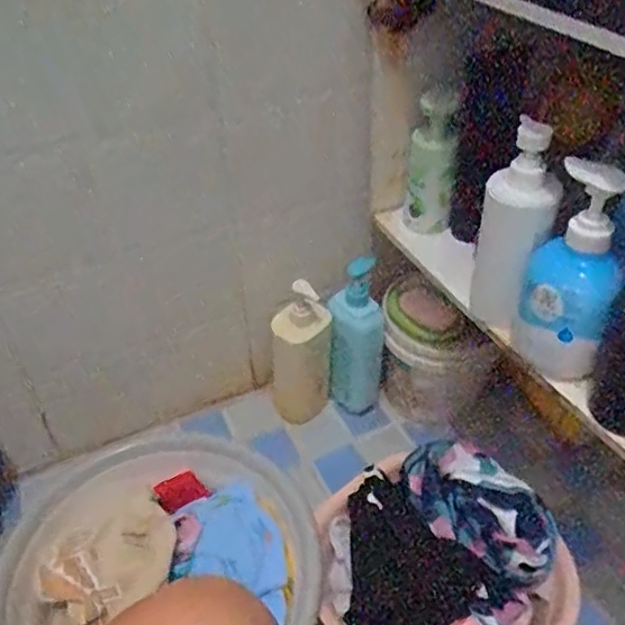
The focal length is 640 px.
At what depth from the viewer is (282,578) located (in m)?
0.738

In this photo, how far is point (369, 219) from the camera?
86.8 cm

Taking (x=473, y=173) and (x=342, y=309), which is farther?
(x=342, y=309)

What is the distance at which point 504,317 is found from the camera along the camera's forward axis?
669 millimetres

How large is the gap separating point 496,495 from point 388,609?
0.168m

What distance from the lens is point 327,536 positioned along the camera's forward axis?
2.468 feet

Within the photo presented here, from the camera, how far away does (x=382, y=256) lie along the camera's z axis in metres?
0.879

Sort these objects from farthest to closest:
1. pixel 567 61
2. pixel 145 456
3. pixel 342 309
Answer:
pixel 342 309
pixel 145 456
pixel 567 61

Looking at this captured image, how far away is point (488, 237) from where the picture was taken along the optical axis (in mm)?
645

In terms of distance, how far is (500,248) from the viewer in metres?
0.641

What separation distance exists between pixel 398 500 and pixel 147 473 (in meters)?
0.313

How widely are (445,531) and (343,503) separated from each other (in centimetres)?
13.4

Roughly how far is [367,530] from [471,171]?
1.443ft

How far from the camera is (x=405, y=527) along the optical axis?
28.02 inches

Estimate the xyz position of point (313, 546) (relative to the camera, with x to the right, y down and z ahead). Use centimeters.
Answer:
(0.1, 27.8, 75.4)

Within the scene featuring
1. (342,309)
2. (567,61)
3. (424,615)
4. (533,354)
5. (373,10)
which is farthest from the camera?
(342,309)

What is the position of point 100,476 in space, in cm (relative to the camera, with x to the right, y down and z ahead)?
(-26.1, 20.2, 78.3)

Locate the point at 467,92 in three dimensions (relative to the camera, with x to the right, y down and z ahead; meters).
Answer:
(0.176, -0.251, 0.724)

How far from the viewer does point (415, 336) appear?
0.913 m

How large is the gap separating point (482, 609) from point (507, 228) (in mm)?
391

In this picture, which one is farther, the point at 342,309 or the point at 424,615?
the point at 342,309

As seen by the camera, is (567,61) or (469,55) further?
(469,55)

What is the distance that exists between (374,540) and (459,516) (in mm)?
99
